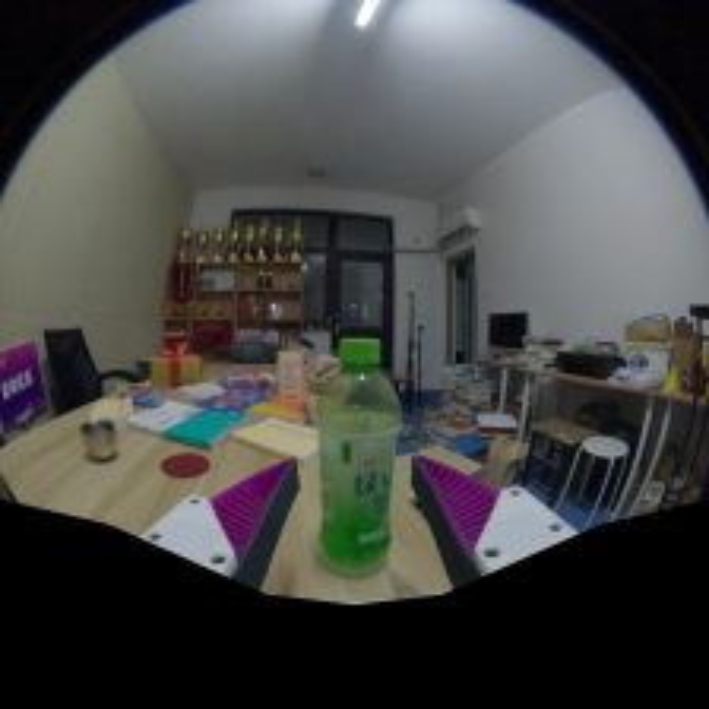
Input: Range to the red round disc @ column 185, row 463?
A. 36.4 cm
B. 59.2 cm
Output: A. 36.4 cm
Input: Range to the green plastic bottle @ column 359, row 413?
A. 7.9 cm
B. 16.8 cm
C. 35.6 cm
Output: B. 16.8 cm
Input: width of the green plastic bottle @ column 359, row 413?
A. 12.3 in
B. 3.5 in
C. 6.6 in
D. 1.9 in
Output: D. 1.9 in
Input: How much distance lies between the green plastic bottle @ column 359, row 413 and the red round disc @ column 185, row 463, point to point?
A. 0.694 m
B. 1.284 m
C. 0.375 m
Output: C. 0.375 m
